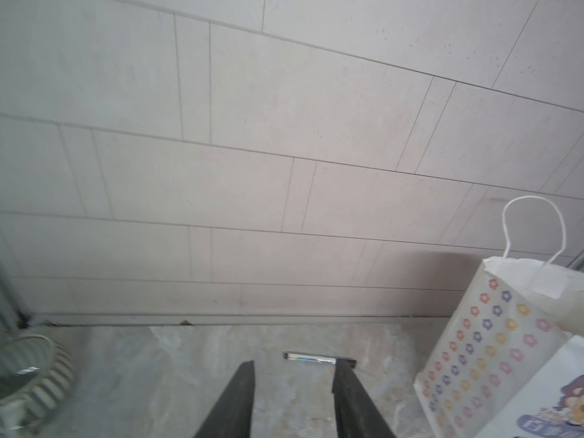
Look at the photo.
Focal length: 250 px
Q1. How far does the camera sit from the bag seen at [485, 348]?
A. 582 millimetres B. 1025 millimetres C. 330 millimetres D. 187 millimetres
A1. C.

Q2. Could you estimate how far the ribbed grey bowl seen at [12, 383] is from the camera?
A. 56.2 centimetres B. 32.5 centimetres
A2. B.

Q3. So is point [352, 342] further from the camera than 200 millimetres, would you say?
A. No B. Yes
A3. B.

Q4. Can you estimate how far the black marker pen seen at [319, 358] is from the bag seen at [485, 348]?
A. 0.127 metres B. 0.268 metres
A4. B.

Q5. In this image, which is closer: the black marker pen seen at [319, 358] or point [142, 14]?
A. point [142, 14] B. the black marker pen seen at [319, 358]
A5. A.

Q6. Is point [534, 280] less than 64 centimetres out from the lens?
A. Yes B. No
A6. A.

